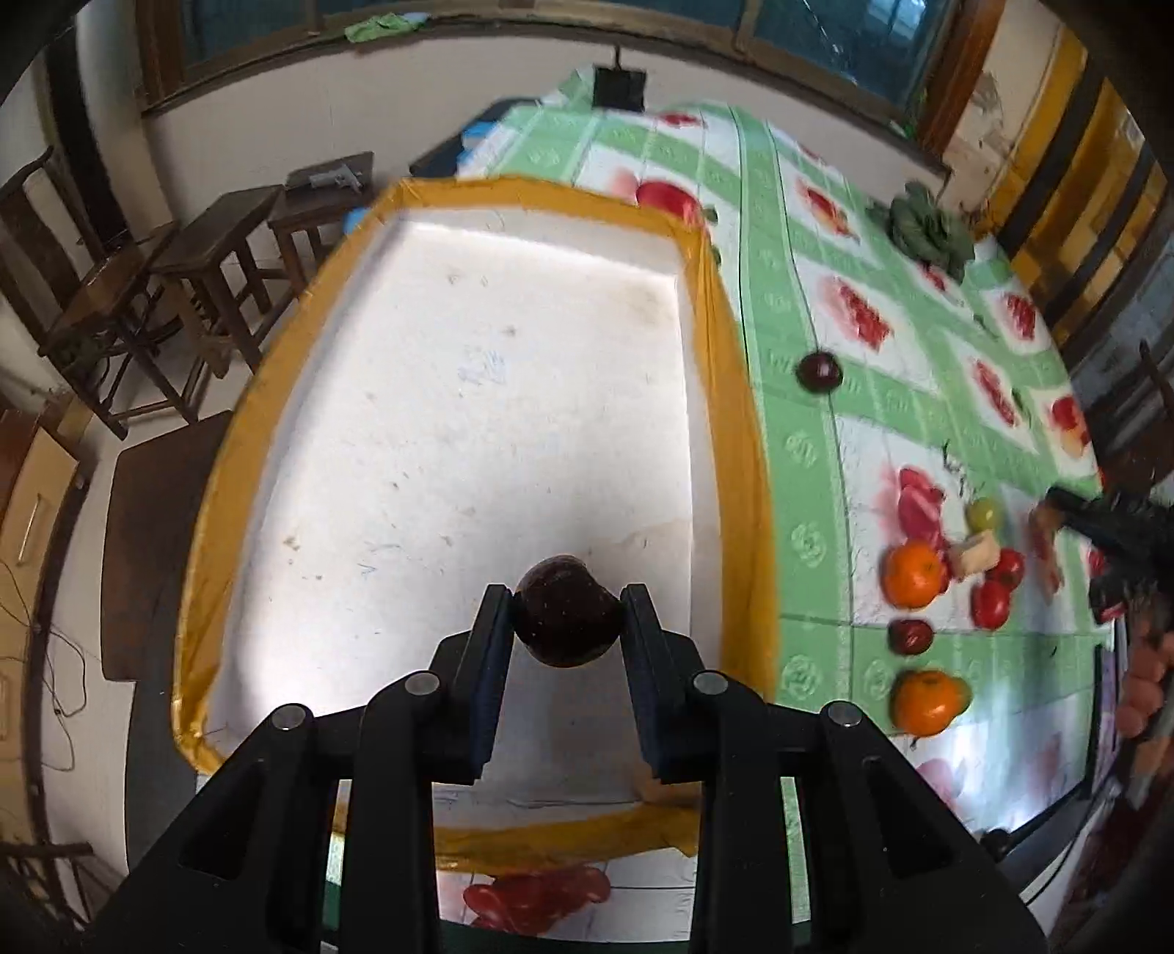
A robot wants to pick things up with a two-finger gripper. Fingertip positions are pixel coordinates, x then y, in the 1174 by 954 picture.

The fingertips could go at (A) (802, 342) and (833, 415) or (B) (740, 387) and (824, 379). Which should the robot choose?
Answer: A

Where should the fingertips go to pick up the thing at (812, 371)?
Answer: [[793, 335], [844, 422]]

